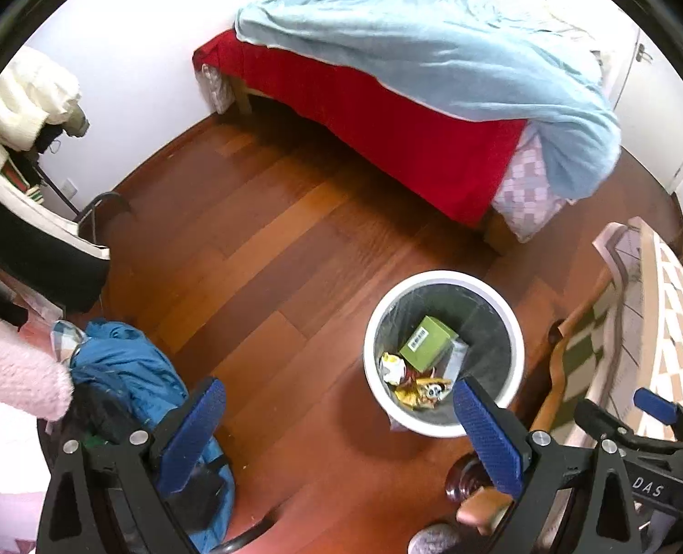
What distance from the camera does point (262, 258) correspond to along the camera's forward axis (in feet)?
2.618

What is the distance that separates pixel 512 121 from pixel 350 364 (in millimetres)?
643

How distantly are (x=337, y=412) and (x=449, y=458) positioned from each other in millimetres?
288

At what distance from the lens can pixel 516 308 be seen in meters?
0.670

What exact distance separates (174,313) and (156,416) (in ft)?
1.243

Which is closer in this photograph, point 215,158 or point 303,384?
point 303,384

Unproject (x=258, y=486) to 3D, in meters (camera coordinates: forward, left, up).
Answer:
(0.498, 0.194, -0.485)

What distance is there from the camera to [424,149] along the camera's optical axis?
62.5cm

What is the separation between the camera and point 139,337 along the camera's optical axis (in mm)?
570

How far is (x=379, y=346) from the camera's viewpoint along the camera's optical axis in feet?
1.471

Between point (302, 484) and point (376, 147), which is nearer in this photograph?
point (302, 484)

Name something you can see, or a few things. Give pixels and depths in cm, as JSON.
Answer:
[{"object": "wooden floor", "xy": [262, 242], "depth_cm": 82.6}]

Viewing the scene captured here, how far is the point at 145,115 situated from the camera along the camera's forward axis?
36.82 inches

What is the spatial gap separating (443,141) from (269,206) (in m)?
0.581

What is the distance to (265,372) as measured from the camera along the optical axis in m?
0.636

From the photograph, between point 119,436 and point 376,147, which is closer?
point 119,436

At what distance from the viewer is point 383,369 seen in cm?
47.0

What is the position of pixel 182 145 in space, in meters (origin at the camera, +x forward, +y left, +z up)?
(1.181, 0.822, 0.702)
